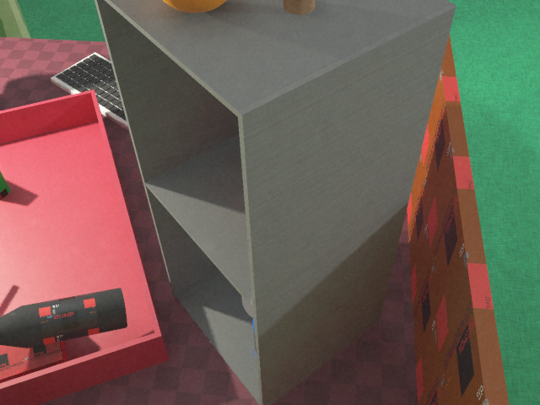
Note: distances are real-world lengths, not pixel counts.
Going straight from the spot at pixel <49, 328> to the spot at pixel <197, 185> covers 0.297 metres.
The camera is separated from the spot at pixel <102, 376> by 0.846 metres.
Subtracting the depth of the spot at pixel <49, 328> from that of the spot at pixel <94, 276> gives 0.173 metres.
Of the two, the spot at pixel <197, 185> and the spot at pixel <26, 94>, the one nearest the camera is the spot at pixel <197, 185>.
